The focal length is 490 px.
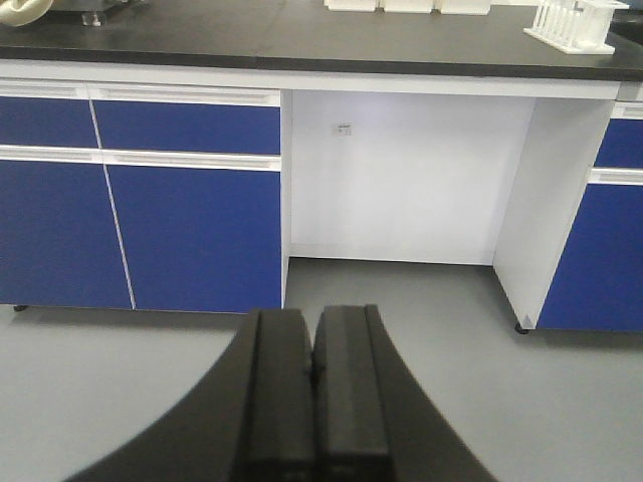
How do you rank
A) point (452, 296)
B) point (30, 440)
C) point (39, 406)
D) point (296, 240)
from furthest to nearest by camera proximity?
1. point (296, 240)
2. point (452, 296)
3. point (39, 406)
4. point (30, 440)

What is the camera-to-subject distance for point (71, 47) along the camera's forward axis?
0.973m

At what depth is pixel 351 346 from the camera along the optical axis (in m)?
0.096

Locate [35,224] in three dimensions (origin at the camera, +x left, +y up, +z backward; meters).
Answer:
(0.663, -0.014, -1.198)

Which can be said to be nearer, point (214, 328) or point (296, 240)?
point (214, 328)

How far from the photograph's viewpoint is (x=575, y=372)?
1.224 metres

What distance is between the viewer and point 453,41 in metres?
1.113

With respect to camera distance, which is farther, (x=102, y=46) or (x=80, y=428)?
(x=80, y=428)

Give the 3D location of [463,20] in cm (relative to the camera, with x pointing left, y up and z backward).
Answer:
(-39.6, 51.9, -130.9)

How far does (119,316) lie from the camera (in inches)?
53.97

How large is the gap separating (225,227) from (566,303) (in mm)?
853

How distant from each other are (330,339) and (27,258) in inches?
53.49

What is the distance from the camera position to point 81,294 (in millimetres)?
1306

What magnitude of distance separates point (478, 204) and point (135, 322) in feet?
3.424

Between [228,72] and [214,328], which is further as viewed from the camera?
[214,328]

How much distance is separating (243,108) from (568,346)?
1.015m

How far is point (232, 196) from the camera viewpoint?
1.141m

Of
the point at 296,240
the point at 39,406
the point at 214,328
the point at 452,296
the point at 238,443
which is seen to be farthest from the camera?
the point at 296,240

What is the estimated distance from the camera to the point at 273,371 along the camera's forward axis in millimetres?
92

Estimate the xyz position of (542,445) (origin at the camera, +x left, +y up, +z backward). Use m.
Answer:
(-0.482, -0.477, -1.051)

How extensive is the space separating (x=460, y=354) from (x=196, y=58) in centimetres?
93.7

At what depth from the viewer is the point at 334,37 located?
3.632ft

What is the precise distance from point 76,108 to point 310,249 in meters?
0.819
